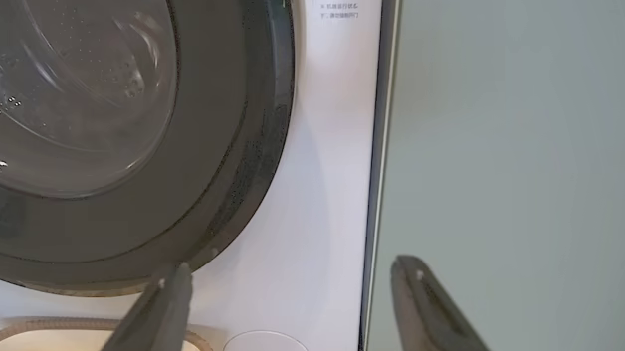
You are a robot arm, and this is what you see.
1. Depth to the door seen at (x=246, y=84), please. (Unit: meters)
0.365 m
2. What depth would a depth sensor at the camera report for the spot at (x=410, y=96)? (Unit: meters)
0.415 m
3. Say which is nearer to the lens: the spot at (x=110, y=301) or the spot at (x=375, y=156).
the spot at (x=375, y=156)
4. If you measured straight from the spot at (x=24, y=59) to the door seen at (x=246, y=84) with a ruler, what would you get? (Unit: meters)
0.227 m
